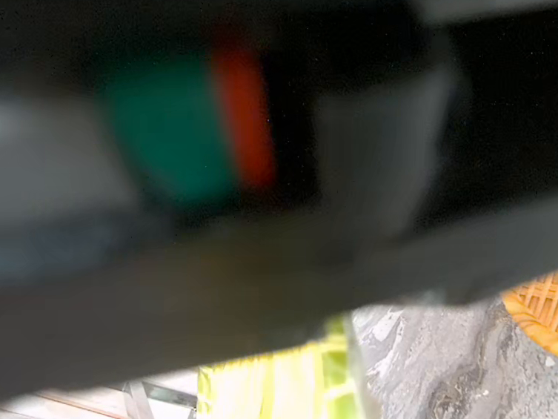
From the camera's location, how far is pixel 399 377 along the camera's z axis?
0.35 metres

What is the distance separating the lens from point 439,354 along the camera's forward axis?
1.046 feet

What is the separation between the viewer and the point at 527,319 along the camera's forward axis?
0.23m

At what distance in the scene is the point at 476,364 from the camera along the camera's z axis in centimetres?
28.5
